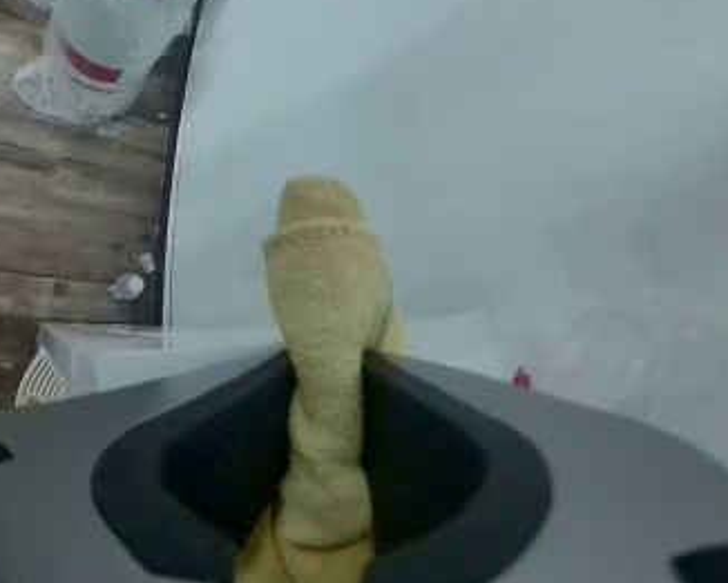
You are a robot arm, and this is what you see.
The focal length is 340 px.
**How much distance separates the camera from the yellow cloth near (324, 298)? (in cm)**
10.2 cm from the camera.

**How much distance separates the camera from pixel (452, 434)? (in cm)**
7.6 cm from the camera.

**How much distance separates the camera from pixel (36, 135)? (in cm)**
54.2 cm from the camera.

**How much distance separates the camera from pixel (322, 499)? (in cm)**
11.3 cm from the camera.

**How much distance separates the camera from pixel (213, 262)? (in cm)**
57.5 cm from the camera.

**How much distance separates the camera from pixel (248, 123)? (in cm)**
52.6 cm from the camera.

